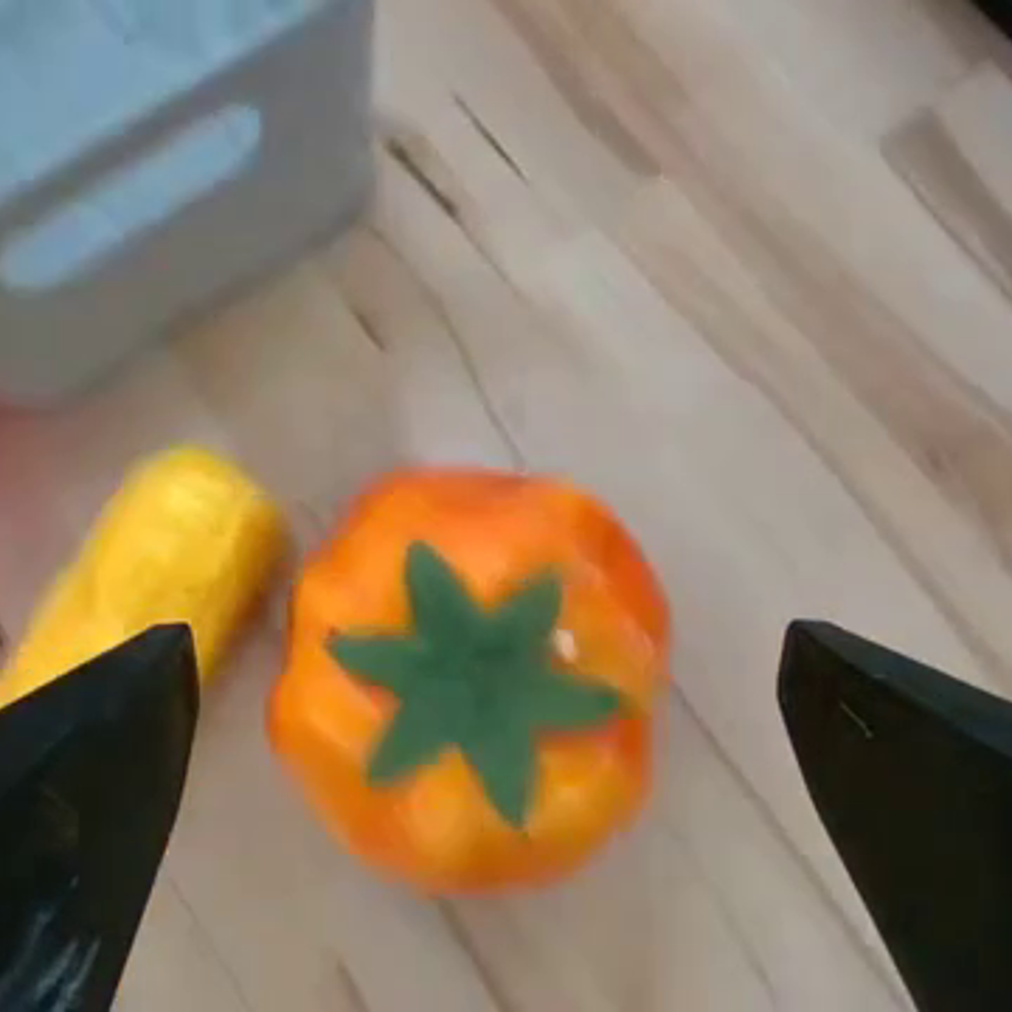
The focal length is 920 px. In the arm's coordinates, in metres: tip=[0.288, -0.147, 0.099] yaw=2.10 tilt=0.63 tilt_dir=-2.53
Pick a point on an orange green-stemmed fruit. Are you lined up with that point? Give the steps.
Orange green-stemmed fruit: pixel (473, 676)
Going straight down, the gripper lands at: (484, 695)
Offset right in the image ≈ -0.002 m
Offset up in the image ≈ 0.003 m
Image right, in the arm's axes = (cos(yaw), sin(yaw)) = (cos(2.10), sin(2.10)) = (-0.505, 0.863)
Image up, in the arm's axes = (-sin(yaw), cos(yaw)) = (-0.863, -0.505)
Move = offset right * image right + offset up * image up = -0.002 * (-0.505, 0.863) + 0.003 * (-0.863, -0.505) = (-0.002, -0.003) m
Target = tip + move = (0.288, -0.147) + (-0.002, -0.003) = (0.286, -0.150) m
Distance to move = sqrt((-0.002)^2 + (-0.003)^2) = 0.004 m
Lined up (within 0.02 m)? 0.004 < 0.02, so yes
